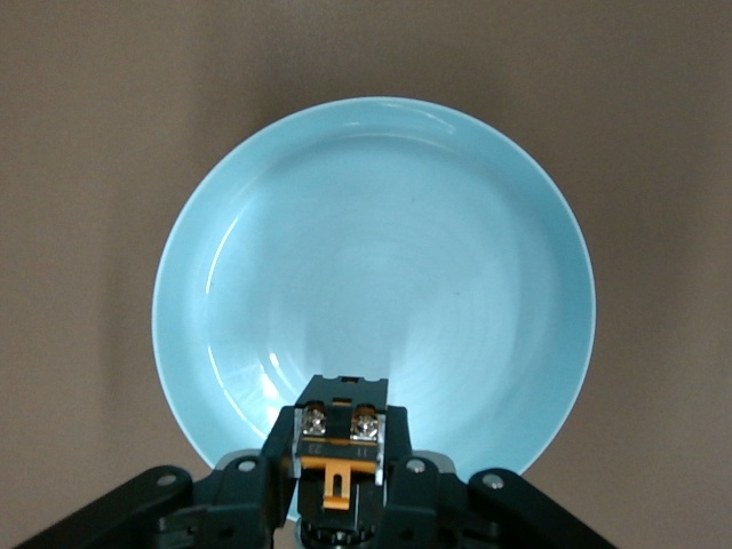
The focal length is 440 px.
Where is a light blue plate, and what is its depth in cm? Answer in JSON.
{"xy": [378, 237], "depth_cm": 19.3}
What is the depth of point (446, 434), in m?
0.208
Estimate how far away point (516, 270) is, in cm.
20.0
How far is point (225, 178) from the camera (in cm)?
17.6
